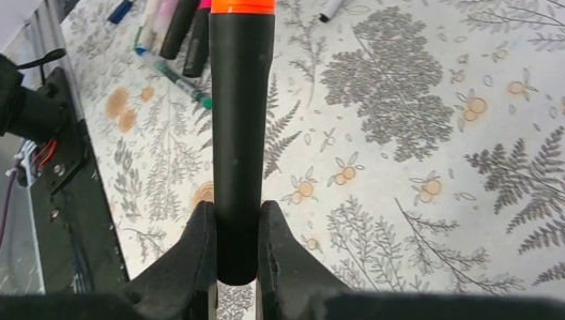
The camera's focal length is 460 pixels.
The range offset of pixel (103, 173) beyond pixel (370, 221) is 7.3 inches.
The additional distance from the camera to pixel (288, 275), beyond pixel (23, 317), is 2.1 inches.
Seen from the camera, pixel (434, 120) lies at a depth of 12.8 inches.
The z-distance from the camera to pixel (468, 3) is 13.3 inches.
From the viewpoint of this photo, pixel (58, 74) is 24.7 inches away.
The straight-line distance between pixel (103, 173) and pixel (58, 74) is 8.4 inches.
